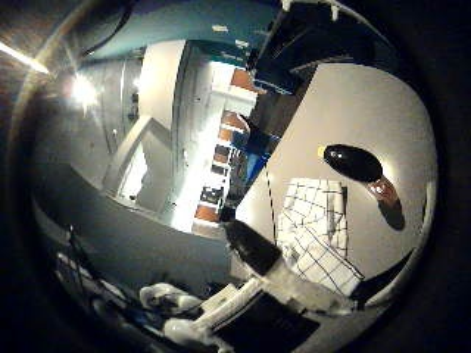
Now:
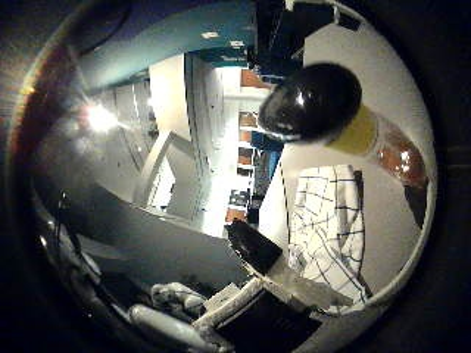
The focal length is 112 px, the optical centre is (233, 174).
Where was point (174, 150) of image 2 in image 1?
[151, 138]
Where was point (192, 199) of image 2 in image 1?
[163, 192]
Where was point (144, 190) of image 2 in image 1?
[116, 177]
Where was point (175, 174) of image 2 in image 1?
[148, 163]
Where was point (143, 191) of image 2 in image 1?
[114, 179]
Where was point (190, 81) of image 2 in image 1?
[183, 69]
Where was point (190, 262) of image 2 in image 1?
[161, 258]
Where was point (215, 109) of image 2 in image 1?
[200, 102]
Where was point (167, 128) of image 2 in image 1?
[148, 114]
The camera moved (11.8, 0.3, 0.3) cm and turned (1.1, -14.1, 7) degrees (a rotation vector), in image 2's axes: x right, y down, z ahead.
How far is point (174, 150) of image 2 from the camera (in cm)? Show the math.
In image 1: (151, 138)
Lens distortion: too large to triangulate
Estimated depth ≈ 389.0 cm
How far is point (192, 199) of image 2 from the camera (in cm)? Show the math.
In image 1: (163, 192)
Lens distortion: too large to triangulate
Estimated depth ≈ 435.8 cm
